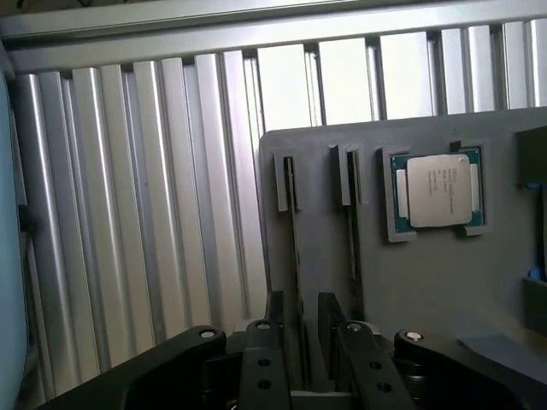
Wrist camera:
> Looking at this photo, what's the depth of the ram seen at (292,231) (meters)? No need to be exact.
Roughly 0.21 m
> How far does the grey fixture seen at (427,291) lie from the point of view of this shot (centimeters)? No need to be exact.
Roughly 22 cm
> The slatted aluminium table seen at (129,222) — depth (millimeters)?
Roughly 225 mm
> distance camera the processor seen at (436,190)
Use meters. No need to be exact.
Roughly 0.20 m
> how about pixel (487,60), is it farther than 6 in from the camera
Yes
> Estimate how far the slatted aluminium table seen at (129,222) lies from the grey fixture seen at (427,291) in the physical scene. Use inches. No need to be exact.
Roughly 8 in
